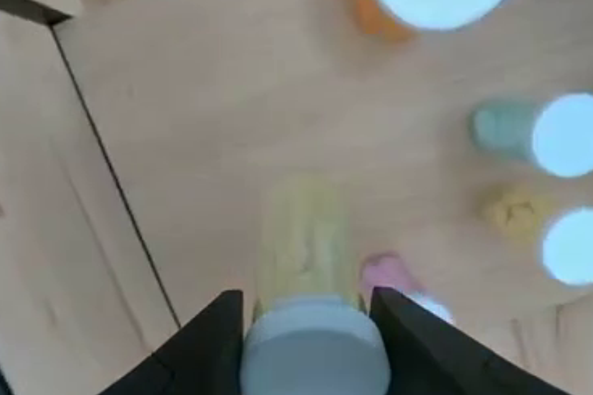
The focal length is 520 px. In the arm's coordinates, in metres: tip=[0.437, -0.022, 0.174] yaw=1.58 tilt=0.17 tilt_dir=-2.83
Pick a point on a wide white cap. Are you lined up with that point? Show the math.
Wide white cap: at (316, 365)
Going straight down, the gripper lands at: (302, 313)
Error right in the image ≈ 0.001 m
Error up in the image ≈ 0.000 m
Image right, in the arm's axes = (cos(yaw), sin(yaw)) = (cos(1.58), sin(1.58)) = (-0.009, 1.000)
Image up, in the arm's axes = (-sin(yaw), cos(yaw)) = (-1.000, -0.009)
Move = error right · image right + error up · image up = 0.001 · (-0.009, 1.000) + 0.000 · (-1.000, -0.009) = (0.000, 0.001) m
Target = tip + move = (0.437, -0.022) + (0.000, 0.001) = (0.437, -0.021) m
Distance to move = √(0.000² + 0.001²) = 0.001 m
Lined up (within 0.02 m)? 0.001 < 0.02, so yes
